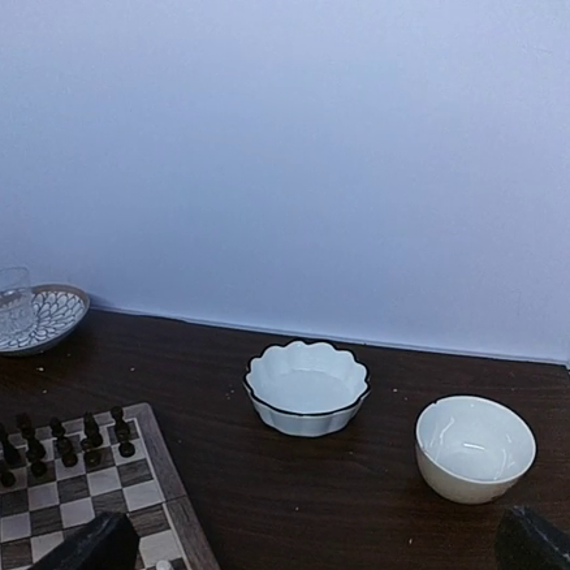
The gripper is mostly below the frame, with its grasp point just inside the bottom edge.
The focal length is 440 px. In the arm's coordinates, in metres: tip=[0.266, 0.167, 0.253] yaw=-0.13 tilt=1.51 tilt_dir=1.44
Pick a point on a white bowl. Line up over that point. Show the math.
White bowl: at (475, 445)
Where the gripper would land: below the image
Error right in the image ≈ 0.169 m
Error up in the image ≈ 0.247 m
Image right, in the arm's axes = (cos(yaw), sin(yaw)) = (cos(-0.13), sin(-0.13)) = (0.992, -0.130)
Image up, in the arm's axes = (-sin(yaw), cos(yaw)) = (0.130, 0.992)
Move = error right * image right + error up * image up = 0.169 * (0.992, -0.130) + 0.247 * (0.130, 0.992) = (0.200, 0.223) m
New position = tip + move = (0.266, 0.167) + (0.200, 0.223) = (0.466, 0.390) m
Distance to move = sqrt(0.200^2 + 0.223^2) = 0.300 m
Lined up before moving (within 0.02 m)? 0.300 >= 0.02, so no
